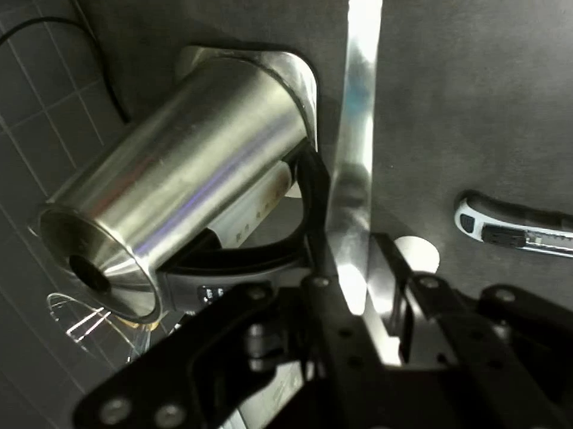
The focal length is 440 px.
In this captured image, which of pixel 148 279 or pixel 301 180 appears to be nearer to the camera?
pixel 148 279

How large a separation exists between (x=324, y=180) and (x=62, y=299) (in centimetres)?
36.6

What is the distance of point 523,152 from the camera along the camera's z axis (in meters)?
0.366

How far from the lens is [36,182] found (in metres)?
0.474

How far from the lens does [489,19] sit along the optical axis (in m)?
0.319

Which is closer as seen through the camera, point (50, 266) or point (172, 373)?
point (172, 373)

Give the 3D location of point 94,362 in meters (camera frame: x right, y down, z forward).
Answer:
(-0.260, 0.201, 0.584)

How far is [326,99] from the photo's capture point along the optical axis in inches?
16.39

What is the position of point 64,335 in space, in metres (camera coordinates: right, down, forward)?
(-0.277, 0.151, 0.538)

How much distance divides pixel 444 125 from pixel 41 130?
1.354 feet

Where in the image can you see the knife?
[356,130]

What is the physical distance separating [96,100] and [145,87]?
0.215 ft

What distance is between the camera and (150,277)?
0.946 feet

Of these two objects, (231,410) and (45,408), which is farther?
(45,408)

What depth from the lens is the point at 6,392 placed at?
0.486m

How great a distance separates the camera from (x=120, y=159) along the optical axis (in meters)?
0.318

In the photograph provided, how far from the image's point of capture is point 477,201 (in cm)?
40.2

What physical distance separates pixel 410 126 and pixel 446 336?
0.325 m
